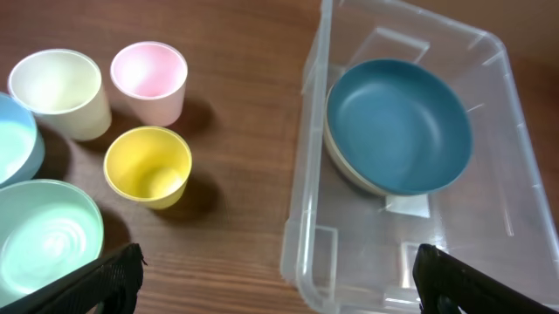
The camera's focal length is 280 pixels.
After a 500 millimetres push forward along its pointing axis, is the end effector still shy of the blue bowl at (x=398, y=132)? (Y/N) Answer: N
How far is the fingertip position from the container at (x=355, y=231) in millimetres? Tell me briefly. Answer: The gap is 311 millimetres.
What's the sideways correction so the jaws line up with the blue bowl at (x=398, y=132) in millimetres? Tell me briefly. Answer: I'd say 180 millimetres right.
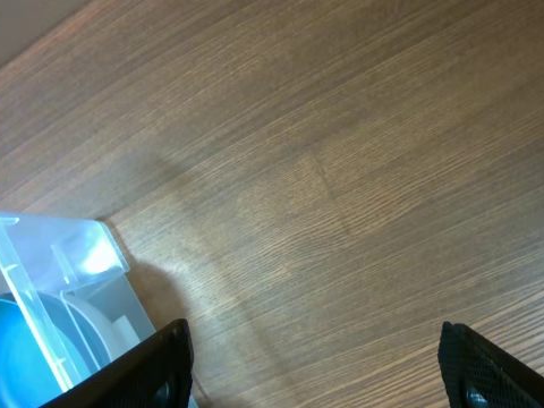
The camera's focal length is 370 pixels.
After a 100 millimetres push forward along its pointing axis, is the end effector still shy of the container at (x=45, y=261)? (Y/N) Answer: Y
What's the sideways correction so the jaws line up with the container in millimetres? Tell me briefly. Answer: I'd say 239 millimetres left.
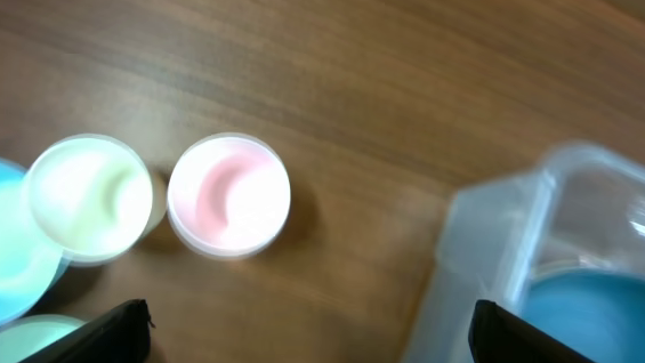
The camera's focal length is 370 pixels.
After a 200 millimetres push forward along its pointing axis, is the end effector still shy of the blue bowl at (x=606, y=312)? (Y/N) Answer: N
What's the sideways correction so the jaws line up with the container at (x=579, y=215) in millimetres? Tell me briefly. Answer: I'd say 261 millimetres right.
